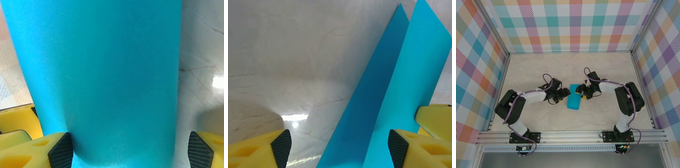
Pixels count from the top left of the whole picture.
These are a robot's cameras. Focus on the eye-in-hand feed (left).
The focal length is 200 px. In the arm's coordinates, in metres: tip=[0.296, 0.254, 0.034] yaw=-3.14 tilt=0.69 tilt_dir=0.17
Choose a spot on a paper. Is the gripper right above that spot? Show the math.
Paper: at (103, 54)
Spot straight below the gripper: (129, 142)
Offset right in the picture ≈ -0.007 m
Offset up in the picture ≈ 0.046 m
Picture right, in the arm's axes = (cos(yaw), sin(yaw)) = (cos(-3.14), sin(-3.14)) = (-1.000, -0.002)
Picture up, in the arm's axes = (-sin(yaw), cos(yaw)) = (0.002, -1.000)
Move = offset right * picture right + offset up * picture up = -0.007 * (-1.000, -0.002) + 0.046 * (0.002, -1.000) = (0.007, -0.046) m
New position = tip + move = (0.296, 0.254) + (0.007, -0.046) = (0.303, 0.208) m
Length of the move = sqrt(0.007^2 + (-0.046)^2) = 0.047 m
Lined up (within 0.02 m)? 0.047 >= 0.02, so no
